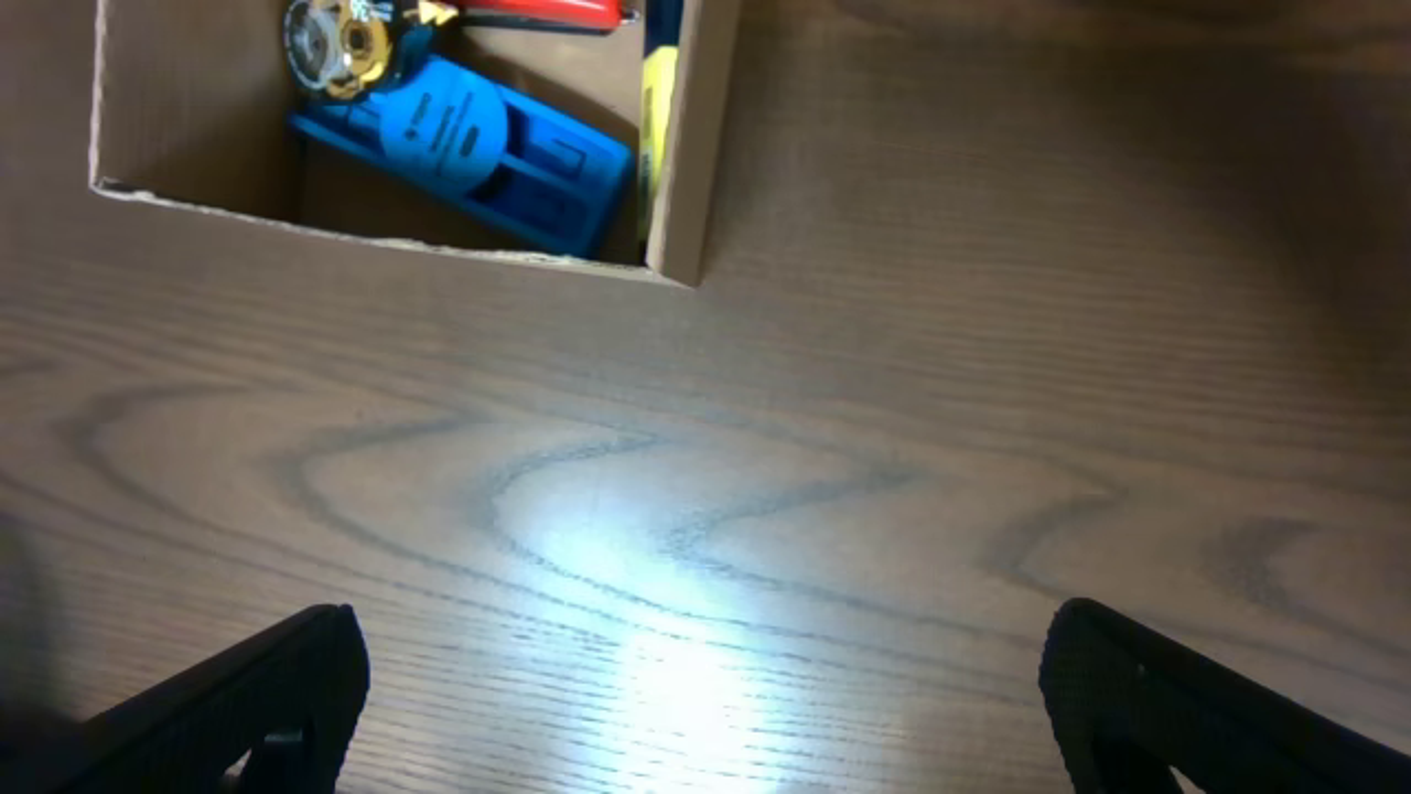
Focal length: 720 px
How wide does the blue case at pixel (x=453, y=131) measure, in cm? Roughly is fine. 5 cm.
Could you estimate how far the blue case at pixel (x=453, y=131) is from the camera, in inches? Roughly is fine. 11 in.
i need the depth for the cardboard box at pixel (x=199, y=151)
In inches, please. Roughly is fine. 10 in.
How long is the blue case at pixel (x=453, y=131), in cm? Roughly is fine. 11 cm.
